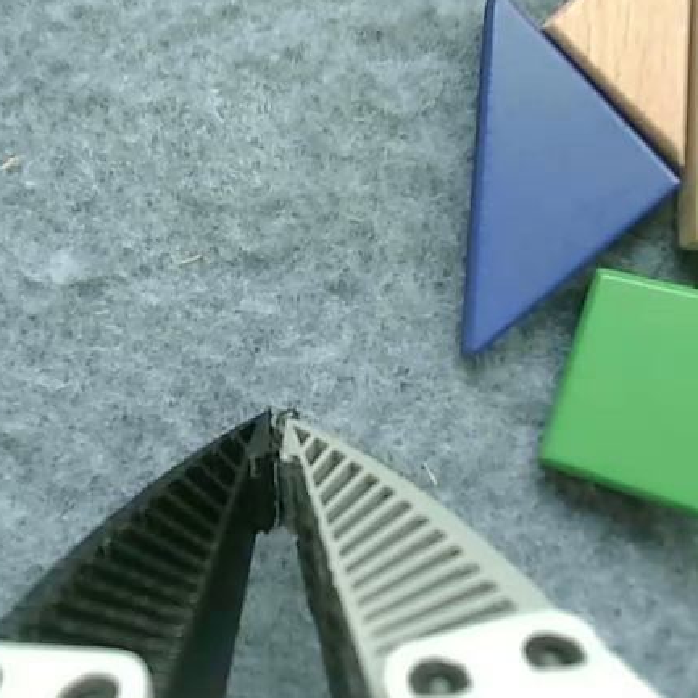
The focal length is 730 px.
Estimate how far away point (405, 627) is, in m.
0.081
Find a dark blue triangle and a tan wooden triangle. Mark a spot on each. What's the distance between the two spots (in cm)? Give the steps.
Dark blue triangle: at (547, 184), depth ≈ 12.4 cm
Tan wooden triangle: at (635, 36), depth ≈ 12.4 cm
Gap across the image ≈ 2.9 cm
Depth gap = 12.4 − 12.4 = 0.0 cm
Straight-line distance = √(gap across the image² + depth gap²) = √(2.9² + 0.0²) = 2.9 cm
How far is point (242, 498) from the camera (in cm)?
11.0
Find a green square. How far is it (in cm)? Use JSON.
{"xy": [685, 398], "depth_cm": 11.5}
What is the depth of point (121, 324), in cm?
13.8
